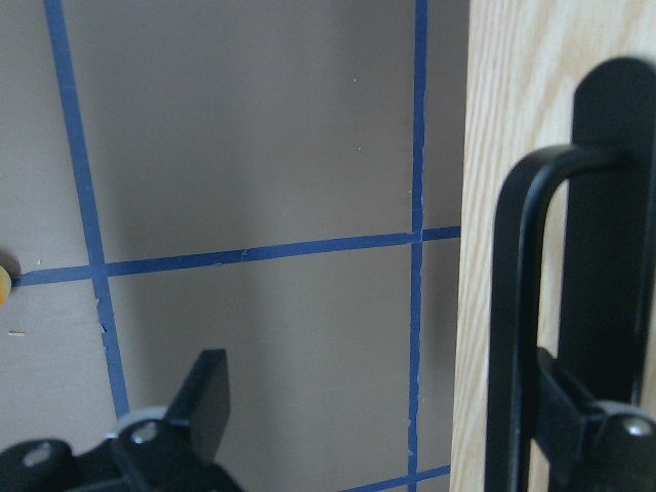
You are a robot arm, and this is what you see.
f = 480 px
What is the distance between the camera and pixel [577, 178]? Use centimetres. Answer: 14.4 centimetres.
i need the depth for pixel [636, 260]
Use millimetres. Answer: 129 millimetres.
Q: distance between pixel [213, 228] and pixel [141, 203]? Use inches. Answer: 2.0 inches.
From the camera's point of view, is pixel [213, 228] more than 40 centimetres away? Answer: No.
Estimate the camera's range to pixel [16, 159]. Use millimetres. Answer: 299 millimetres.
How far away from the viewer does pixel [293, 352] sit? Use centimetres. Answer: 38.7 centimetres.
